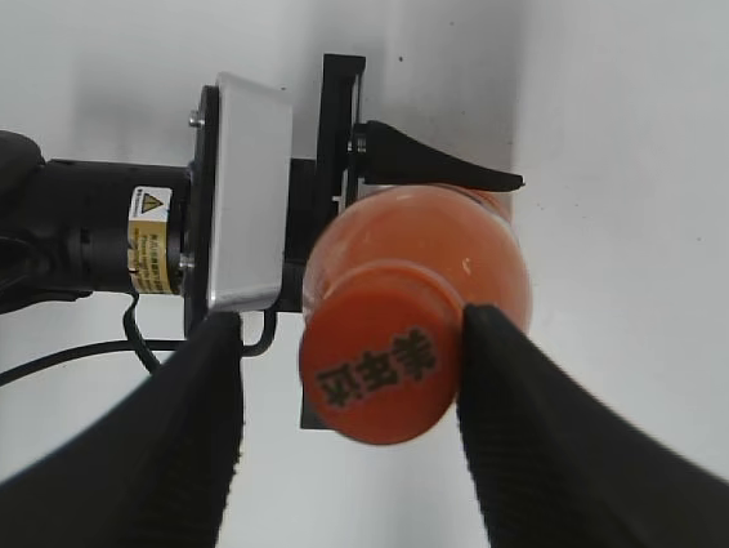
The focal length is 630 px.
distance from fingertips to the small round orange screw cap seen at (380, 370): 0.5 in
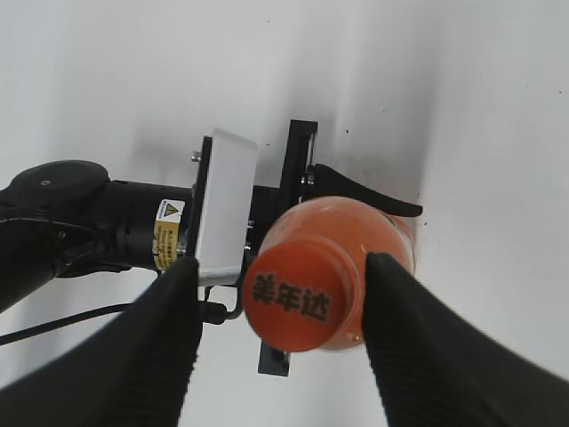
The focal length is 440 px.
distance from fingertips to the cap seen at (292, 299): 0.3 in
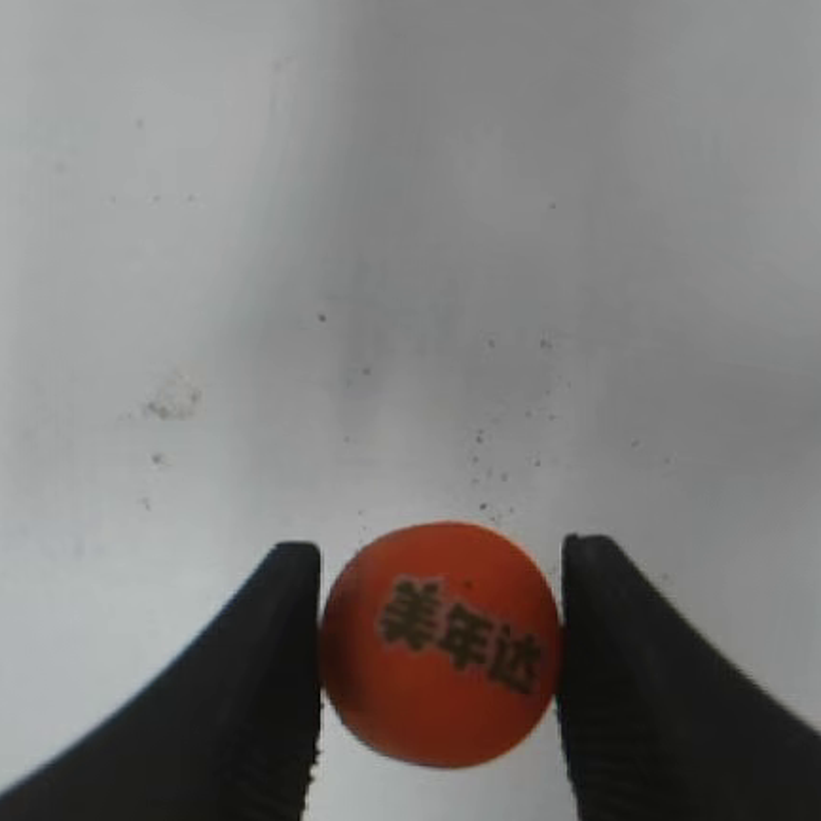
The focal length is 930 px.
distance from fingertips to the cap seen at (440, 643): 0.7 in
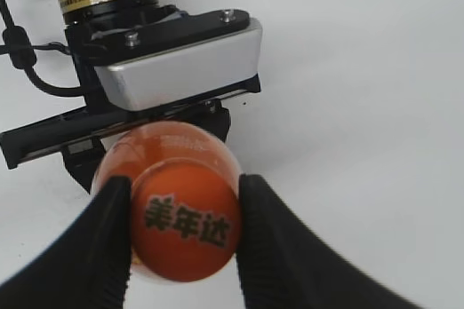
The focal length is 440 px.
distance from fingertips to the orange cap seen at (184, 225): 0.6 in
